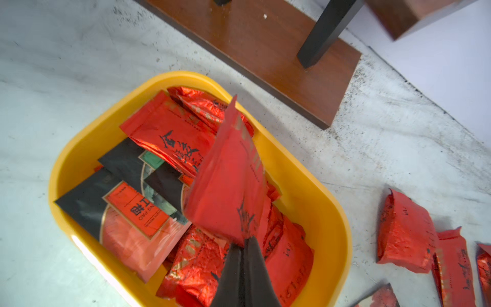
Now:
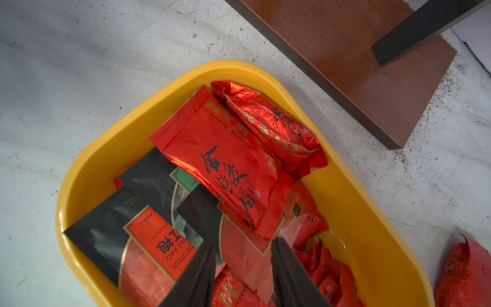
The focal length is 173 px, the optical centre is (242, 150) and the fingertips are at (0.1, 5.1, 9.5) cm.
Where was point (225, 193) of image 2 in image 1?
[180, 162]
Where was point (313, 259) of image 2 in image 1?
[266, 217]
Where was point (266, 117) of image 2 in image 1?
[208, 107]
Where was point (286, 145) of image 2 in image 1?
[224, 124]
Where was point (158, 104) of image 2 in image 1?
[124, 104]
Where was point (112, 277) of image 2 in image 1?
[95, 234]
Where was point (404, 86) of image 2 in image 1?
[326, 81]
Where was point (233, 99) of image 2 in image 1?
[185, 98]
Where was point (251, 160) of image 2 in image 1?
[202, 140]
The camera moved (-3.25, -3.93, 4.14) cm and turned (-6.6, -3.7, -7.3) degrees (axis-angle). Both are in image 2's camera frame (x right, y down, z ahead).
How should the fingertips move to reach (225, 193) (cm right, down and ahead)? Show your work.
In image 1: (180, 162)
Lens distortion: small
With the camera's turn undone = (180, 162) rotated by (6.6, 3.7, 7.3) degrees = (193, 135)
Disparity in y = 135 - 193 = -58 px
Pixels from centre = 135 - 150 = -15 px
Depth = (focal length * move down - pixels from centre * move ahead) / disparity = (173 * (-3.93) - (-15) * 4.14) / (-58) = (-679.89 - (-62.1)) / (-58) = -617.79 / (-58) = 10.7 cm
Right of the camera: about -1.1 cm
Down from the camera: about 2.5 cm
Offset = (right, down, depth) - fingertips = (-1.1, 2.5, 10.7) - (0.1, 5.1, 9.5) = (-1.2, -2.6, 1.2) cm
Between the fingers? no
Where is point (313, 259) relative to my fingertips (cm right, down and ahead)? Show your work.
In image 1: (266, 217)
Lens distortion: small
With the camera's turn undone = (266, 217) rotated by (6.6, 3.7, 7.3) degrees = (269, 199)
Disparity in y = 199 - 259 = -60 px
Pixels from centre = 199 - 150 = 49 px
Depth = (focal length * move down - pixels from centre * move ahead) / disparity = (173 * (-3.93) - 49 * 4.14) / (-60) = (-679.89 - 202.86) / (-60) = -882.75 / (-60) = 14.7 cm
Right of the camera: about 6.1 cm
Down from the camera: about 8.7 cm
Offset = (right, down, depth) - fingertips = (6.1, 8.7, 14.7) - (0.1, 5.1, 9.5) = (6.0, 3.6, 5.2) cm
Between the fingers? no
